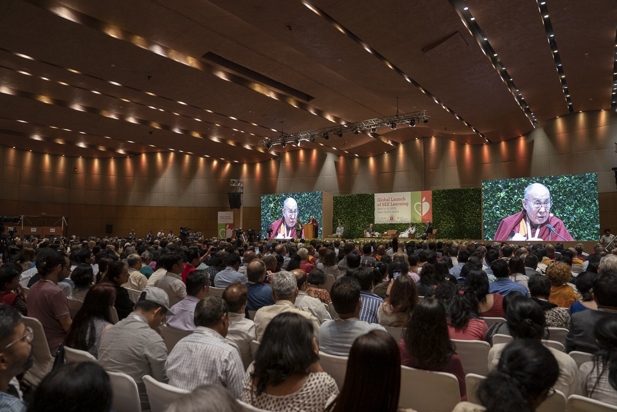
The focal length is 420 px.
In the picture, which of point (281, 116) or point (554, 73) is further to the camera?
point (281, 116)

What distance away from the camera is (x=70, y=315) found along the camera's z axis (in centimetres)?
370

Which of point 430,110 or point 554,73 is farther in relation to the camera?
point 430,110

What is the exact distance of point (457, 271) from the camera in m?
5.88

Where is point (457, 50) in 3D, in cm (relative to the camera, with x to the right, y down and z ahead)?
(353, -368, 1003)

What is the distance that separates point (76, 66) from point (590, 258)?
12349mm

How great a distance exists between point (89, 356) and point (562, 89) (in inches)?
600

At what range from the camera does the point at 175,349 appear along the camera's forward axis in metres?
2.27

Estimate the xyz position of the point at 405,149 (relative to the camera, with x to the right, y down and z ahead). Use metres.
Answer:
(4.77, -2.79, 20.94)

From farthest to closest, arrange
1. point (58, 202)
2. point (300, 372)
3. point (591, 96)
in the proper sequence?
point (58, 202)
point (591, 96)
point (300, 372)

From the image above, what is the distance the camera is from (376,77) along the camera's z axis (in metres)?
12.0

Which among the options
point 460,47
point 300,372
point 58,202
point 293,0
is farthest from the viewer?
point 58,202

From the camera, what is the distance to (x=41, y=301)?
3457 mm

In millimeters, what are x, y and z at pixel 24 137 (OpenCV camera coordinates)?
(-12392, -2983, 18469)

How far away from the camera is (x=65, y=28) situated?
939 cm

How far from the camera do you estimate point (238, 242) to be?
13391mm

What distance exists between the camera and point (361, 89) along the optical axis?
44.7 feet

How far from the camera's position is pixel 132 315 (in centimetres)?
262

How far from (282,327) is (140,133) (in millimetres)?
18416

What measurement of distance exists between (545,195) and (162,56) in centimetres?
1393

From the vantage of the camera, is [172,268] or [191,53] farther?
[191,53]

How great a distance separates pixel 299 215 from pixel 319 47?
12402mm

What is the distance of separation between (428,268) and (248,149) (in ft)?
59.4
